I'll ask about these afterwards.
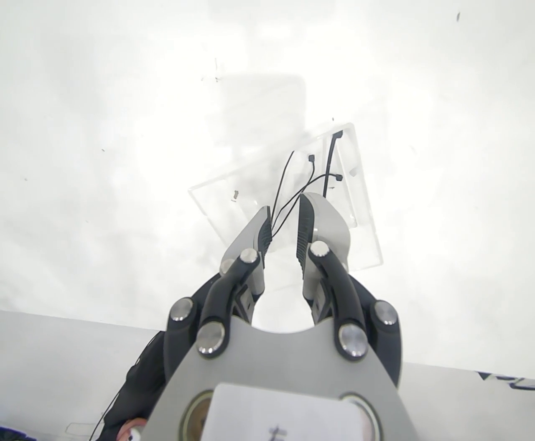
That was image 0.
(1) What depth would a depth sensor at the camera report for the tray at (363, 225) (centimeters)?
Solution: approximately 16 cm
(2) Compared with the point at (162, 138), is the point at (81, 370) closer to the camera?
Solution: no
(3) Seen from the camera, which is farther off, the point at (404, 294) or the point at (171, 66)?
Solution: the point at (404, 294)
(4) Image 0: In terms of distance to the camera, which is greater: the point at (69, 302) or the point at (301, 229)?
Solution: the point at (69, 302)
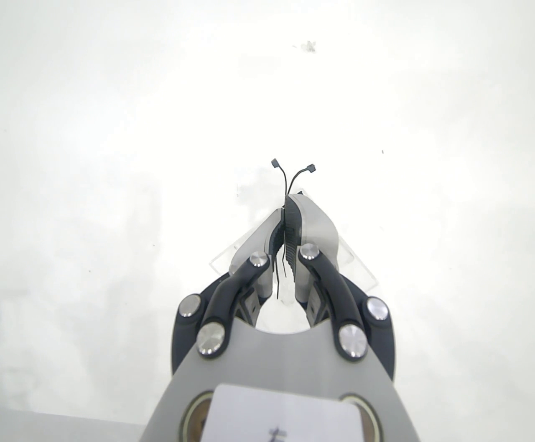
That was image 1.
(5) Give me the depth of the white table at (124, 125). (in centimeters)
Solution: approximately 17 cm
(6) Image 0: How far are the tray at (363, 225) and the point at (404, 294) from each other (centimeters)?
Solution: approximately 10 cm
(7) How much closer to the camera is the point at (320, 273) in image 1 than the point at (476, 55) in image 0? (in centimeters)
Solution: 2 cm
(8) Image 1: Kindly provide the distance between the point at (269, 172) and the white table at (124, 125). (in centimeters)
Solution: approximately 14 cm
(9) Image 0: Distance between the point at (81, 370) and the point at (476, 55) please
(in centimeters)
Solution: approximately 295 cm
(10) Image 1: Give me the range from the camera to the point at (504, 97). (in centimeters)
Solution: approximately 15 cm
